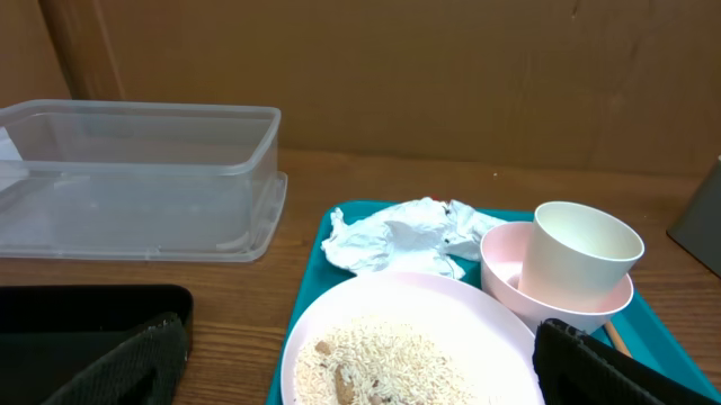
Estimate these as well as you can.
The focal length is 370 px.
What depth does the camera see the point at x=332, y=224 at?
Answer: 399 millimeters
From where this photo was taken, how far away is the point at x=492, y=132?
Answer: 582 millimeters
I need to know which of the point at x=418, y=316 and the point at x=338, y=73 is farther from the camera.
Answer: the point at x=338, y=73
